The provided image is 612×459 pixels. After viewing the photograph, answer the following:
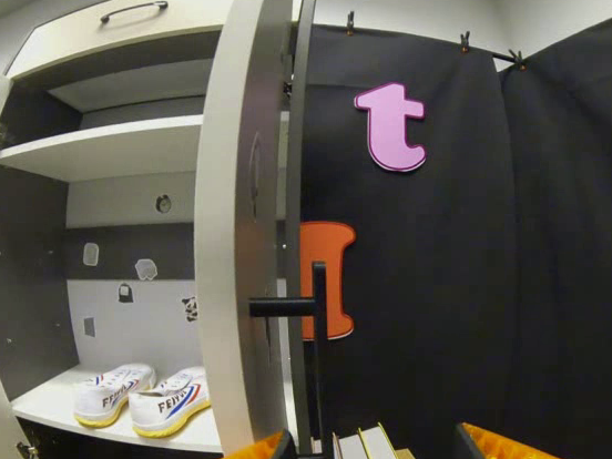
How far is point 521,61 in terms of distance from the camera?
808mm

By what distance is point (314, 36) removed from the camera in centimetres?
77.8

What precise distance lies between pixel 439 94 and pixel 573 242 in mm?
518

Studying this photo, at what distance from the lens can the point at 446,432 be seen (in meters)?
0.652

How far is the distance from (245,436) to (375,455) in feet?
1.437

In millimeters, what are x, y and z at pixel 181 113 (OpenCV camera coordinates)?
(-269, -279, 676)

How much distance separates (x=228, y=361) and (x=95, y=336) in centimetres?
69.9

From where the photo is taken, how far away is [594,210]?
57.2cm

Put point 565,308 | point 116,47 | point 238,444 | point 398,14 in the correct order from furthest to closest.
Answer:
1. point 398,14
2. point 565,308
3. point 116,47
4. point 238,444

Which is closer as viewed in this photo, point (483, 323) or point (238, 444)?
point (238, 444)

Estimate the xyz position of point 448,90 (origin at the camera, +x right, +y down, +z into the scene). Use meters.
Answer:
(0.343, -0.416, 0.783)

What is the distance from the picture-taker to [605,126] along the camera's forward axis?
0.540m

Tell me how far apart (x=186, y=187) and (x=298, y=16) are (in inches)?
17.06

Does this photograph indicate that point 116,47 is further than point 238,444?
Yes

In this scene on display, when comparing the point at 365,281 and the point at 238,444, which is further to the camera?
the point at 365,281

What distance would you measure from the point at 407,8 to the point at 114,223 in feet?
4.735

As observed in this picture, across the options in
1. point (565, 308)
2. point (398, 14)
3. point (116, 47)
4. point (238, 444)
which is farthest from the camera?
point (398, 14)

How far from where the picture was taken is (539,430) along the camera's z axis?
1.919 feet

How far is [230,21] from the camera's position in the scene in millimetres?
128

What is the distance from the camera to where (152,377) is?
22.85 inches

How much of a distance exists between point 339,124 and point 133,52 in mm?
459

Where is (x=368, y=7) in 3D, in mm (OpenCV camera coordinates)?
(203, -1068, 1181)

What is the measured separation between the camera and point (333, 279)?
67.3 centimetres
